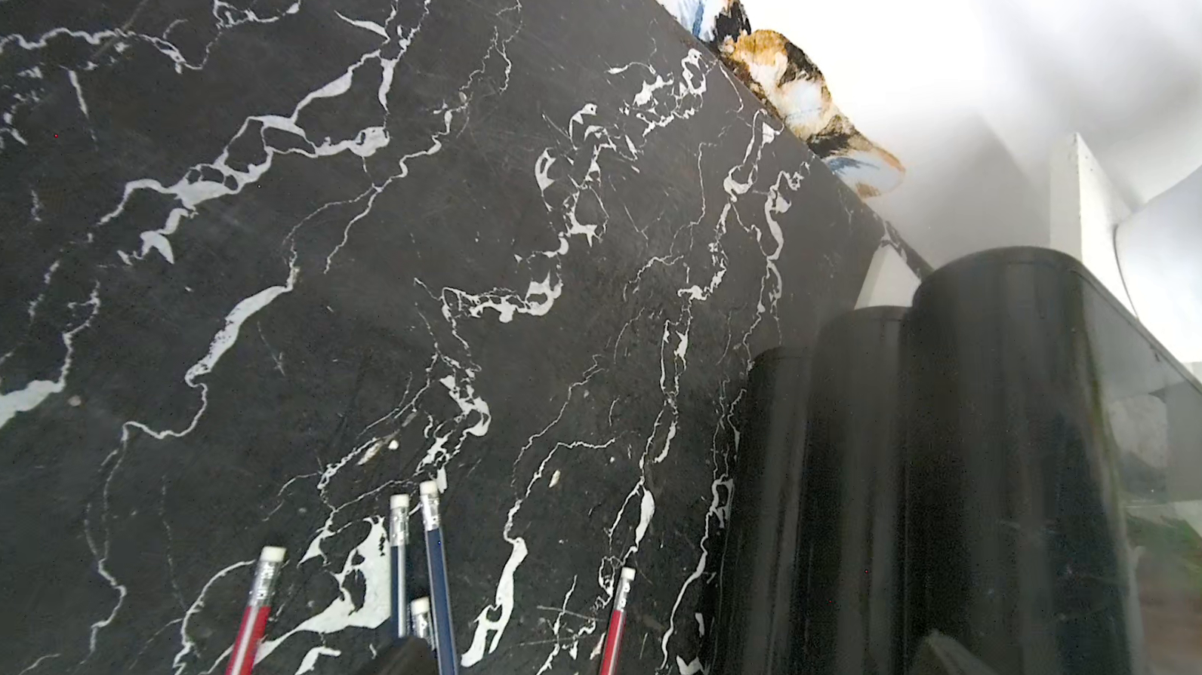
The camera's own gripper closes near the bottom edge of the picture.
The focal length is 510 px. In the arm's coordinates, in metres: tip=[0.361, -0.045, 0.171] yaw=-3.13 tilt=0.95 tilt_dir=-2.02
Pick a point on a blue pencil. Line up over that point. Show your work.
Blue pencil: pixel (438, 553)
Going straight down, the gripper lands at: (482, 615)
Error right in the image ≈ -0.022 m
Error up in the image ≈ 0.023 m
Image right, in the arm's axes = (cos(yaw), sin(yaw)) = (cos(-3.13), sin(-3.13)) = (-1.000, -0.012)
Image up, in the arm's axes = (-sin(yaw), cos(yaw)) = (0.012, -1.000)
Move = error right · image right + error up · image up = -0.022 · (-1.000, -0.012) + 0.023 · (0.012, -1.000) = (0.022, -0.023) m
Goal = tip + move = (0.361, -0.045) + (0.022, -0.023) = (0.383, -0.068) m
Length of the move = √(0.022² + (-0.023)²) = 0.032 m
Lined up to begin with (within 0.02 m)? 0.032 ≥ 0.02, so no
